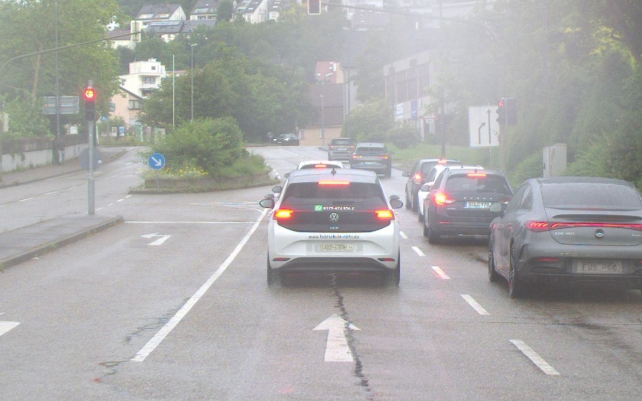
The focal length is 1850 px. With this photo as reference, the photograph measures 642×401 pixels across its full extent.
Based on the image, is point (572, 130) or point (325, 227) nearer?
point (325, 227)

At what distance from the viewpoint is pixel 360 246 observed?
23.6 meters

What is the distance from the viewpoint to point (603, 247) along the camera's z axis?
2182cm

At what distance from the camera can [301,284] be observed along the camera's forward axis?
23859 millimetres

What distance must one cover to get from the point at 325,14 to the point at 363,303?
124 ft

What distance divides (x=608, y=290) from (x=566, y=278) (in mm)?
512

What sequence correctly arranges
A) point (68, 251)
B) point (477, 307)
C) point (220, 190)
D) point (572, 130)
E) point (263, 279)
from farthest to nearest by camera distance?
point (220, 190) > point (572, 130) > point (68, 251) > point (263, 279) > point (477, 307)

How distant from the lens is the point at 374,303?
2187 centimetres

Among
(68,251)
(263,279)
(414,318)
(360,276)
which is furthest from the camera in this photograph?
(68,251)

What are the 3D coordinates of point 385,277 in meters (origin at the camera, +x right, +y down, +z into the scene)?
(0.84, 0.99, 23.95)

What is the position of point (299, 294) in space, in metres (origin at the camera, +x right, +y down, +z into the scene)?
(-0.27, 1.18, 23.49)

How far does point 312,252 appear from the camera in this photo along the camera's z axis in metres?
23.7

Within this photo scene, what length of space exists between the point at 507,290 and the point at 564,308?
86.3 inches

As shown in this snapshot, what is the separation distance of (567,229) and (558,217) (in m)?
0.20

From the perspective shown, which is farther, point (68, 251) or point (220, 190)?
point (220, 190)

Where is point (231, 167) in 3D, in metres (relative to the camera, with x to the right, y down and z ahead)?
(-3.30, -1.23, 68.49)

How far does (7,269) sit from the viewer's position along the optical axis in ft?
88.6

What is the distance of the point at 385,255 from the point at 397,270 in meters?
0.25

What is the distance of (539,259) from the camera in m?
21.9

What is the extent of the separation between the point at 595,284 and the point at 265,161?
50361 mm

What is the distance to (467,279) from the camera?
26186 mm

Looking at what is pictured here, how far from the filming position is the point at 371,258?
23645 millimetres

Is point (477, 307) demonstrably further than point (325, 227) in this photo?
No
